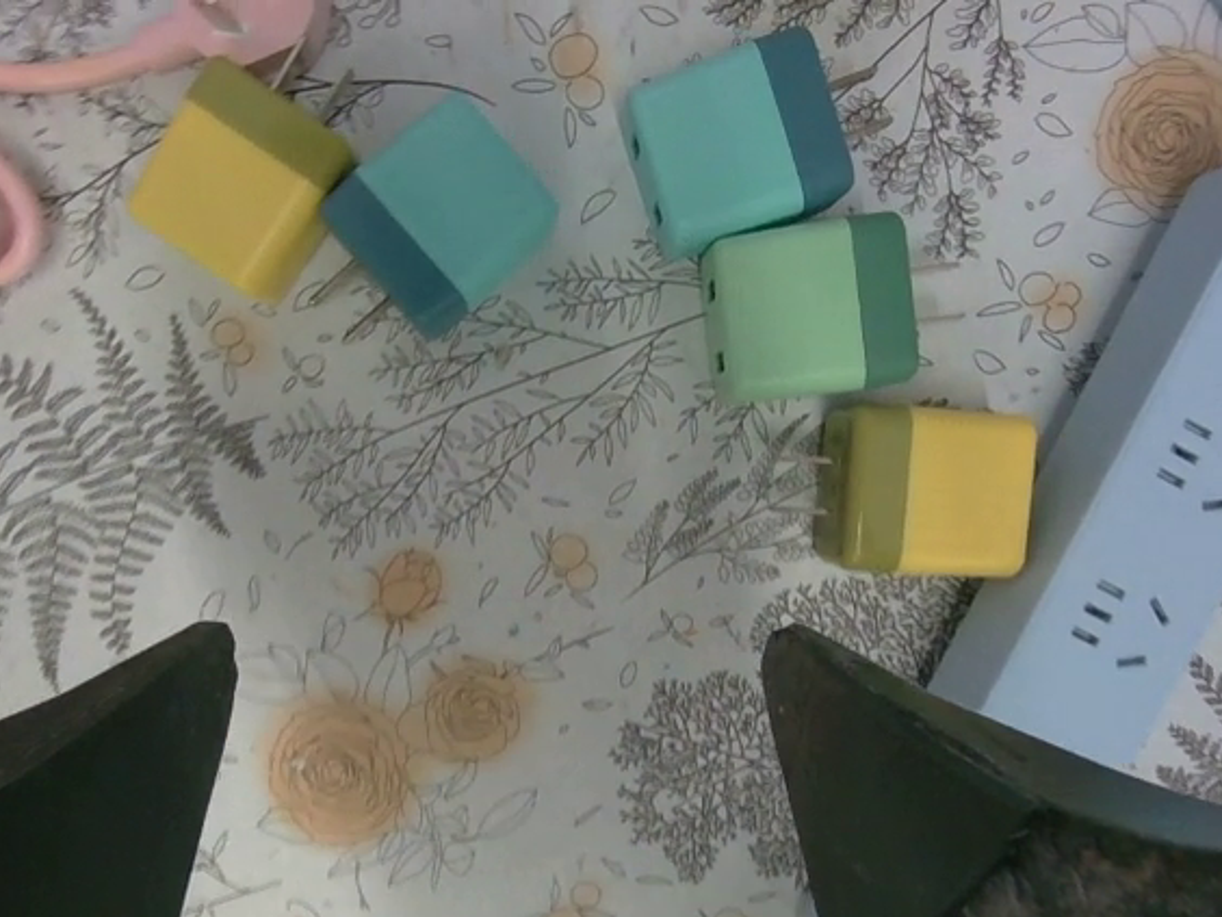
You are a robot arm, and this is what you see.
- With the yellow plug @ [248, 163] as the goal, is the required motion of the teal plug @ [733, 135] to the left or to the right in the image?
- Left
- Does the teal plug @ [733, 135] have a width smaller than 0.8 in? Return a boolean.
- False
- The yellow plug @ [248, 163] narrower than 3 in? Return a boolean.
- True
